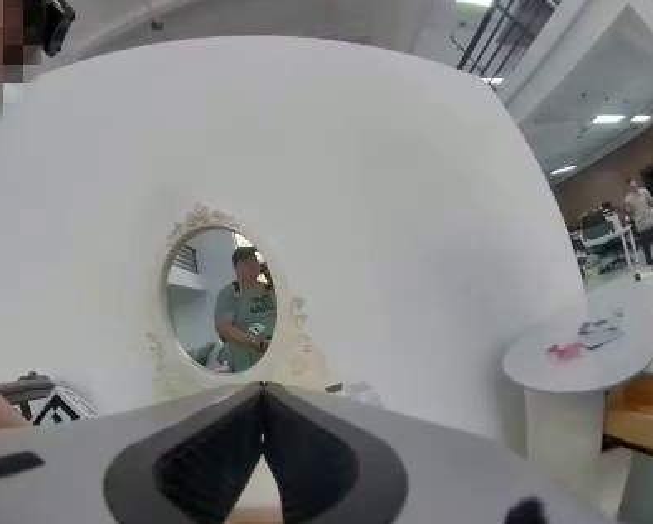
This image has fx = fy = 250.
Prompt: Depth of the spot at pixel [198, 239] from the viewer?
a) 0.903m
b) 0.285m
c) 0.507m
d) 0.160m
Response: a

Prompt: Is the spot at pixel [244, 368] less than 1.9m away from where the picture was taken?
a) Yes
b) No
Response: a

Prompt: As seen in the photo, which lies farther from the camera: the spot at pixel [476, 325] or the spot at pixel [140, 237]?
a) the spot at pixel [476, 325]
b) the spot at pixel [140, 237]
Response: a

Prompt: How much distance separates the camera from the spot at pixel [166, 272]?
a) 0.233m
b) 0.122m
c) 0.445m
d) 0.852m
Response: d

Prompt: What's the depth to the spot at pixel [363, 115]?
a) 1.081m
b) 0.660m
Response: a

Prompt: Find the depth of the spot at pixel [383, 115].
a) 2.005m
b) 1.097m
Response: b

